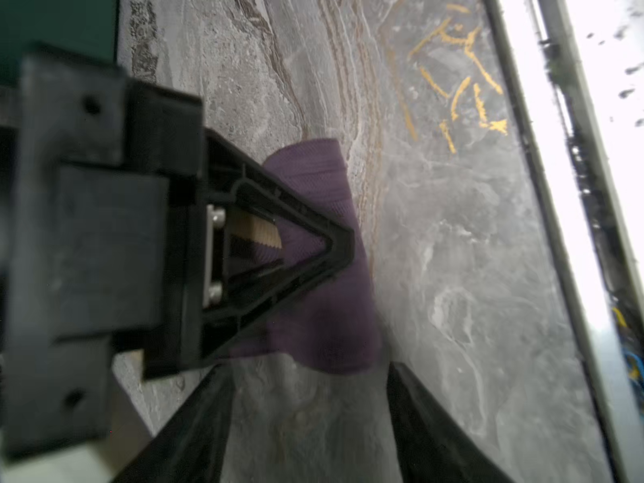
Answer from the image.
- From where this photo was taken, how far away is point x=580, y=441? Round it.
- ~12 cm.
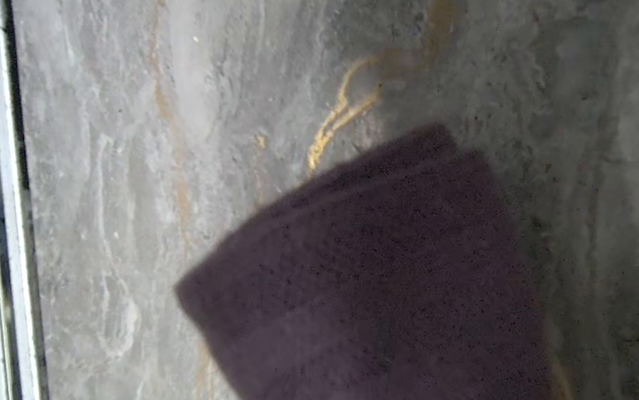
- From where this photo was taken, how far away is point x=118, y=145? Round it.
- ~17 cm.
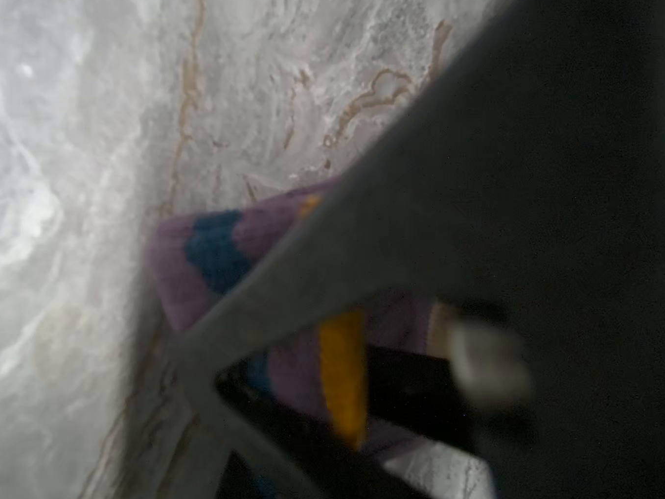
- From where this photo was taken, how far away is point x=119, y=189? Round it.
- ~7 cm.
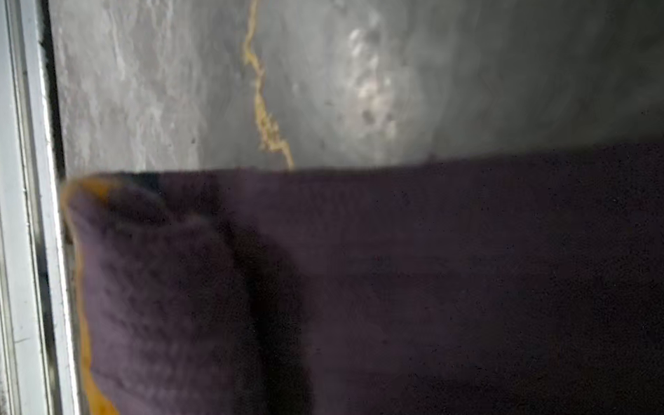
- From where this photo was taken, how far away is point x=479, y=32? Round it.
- ~7 cm.
